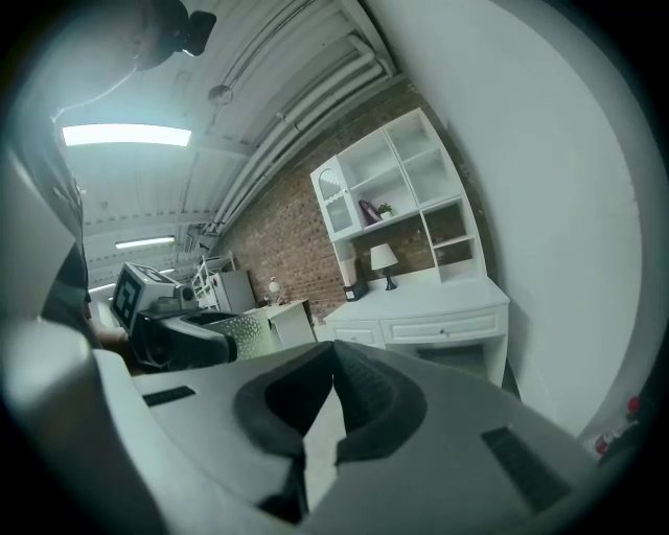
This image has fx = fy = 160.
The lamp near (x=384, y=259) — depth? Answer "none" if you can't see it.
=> 115.2 centimeters
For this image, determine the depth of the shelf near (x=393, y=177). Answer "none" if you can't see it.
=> 105.1 centimeters
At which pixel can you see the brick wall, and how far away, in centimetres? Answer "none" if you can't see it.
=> (x=289, y=246), 204.7 centimeters
